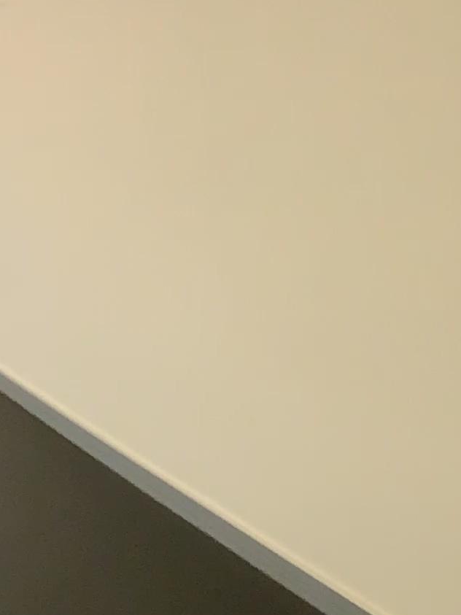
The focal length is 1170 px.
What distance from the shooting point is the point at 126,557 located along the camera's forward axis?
2393mm

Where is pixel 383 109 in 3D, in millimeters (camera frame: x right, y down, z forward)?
(188, -243, 1477)

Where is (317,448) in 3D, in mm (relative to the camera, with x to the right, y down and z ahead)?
(144, 232, 1918)

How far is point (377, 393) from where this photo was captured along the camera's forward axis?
1.72m

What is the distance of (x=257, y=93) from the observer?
1684 mm

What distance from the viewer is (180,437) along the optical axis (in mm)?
2328

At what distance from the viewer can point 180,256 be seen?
2055mm

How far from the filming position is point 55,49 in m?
2.15

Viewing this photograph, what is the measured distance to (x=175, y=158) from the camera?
1.94 m

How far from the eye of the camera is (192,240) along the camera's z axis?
2.00 meters

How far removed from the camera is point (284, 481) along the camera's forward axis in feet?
6.73
